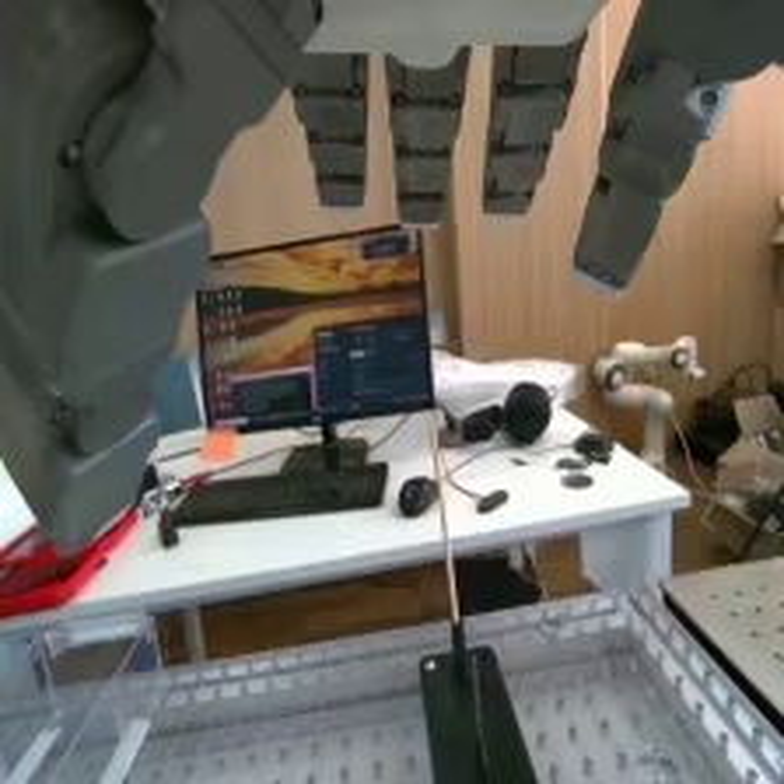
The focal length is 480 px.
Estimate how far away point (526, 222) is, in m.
2.64
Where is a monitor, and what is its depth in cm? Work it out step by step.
Pixel: (330, 330)
Opposite edges: (201, 342), (424, 318)
Size in pixels = √((424 - 201)² + (342 - 318)²) = 224 px
Actual size ≈ 53.0 cm
Depth = focal length × actual size / size in pixels = 480 × 53.0 / 224 = 113.6 cm
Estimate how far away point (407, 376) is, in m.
1.10
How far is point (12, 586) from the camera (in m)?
0.78
